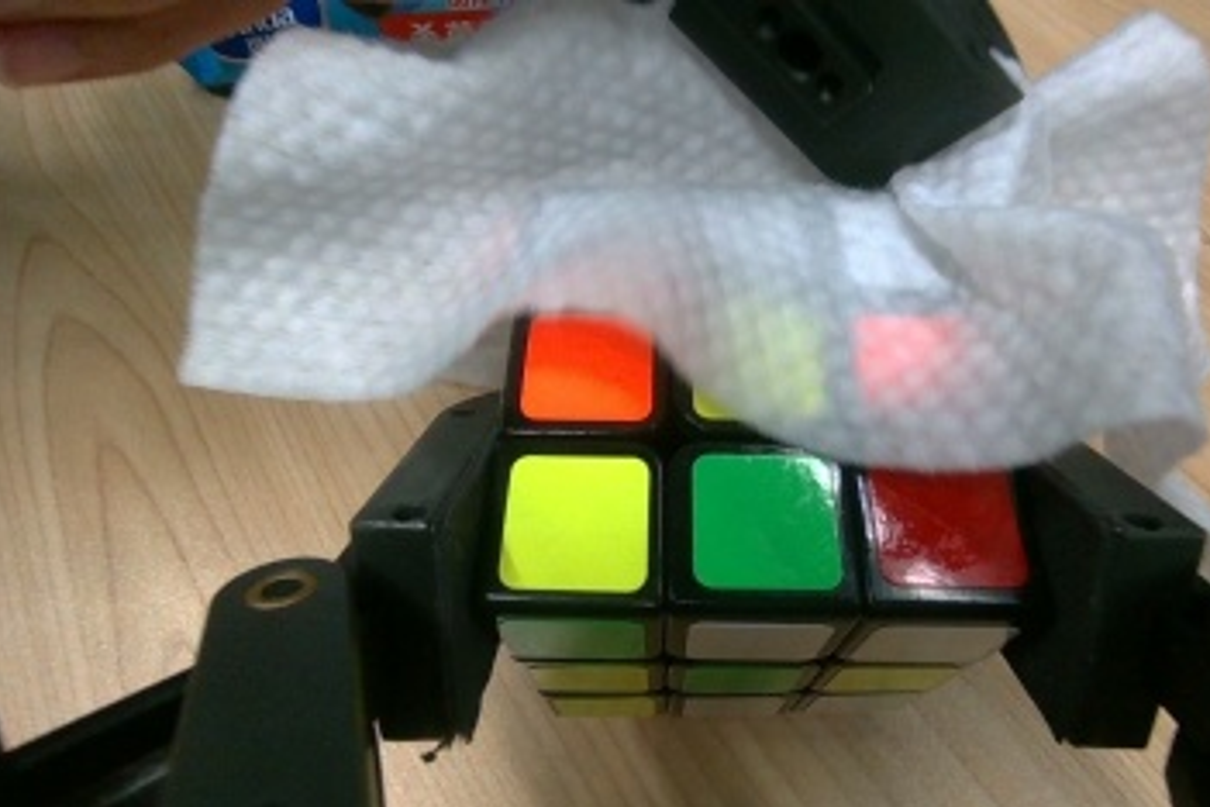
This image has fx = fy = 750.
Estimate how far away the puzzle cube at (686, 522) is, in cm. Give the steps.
Real span ≈ 4.9 cm
Edge pixels: (494, 508), (1023, 548)
Span in pixels = √((1023 − 494)² + (548 − 508)²) = 531 px
Depth = focal length × real span ÷ span in pixels = 750 × 4.9 ÷ 531 = 6.9 cm
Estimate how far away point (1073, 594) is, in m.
0.065
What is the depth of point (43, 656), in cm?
14.2
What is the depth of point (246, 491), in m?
0.161
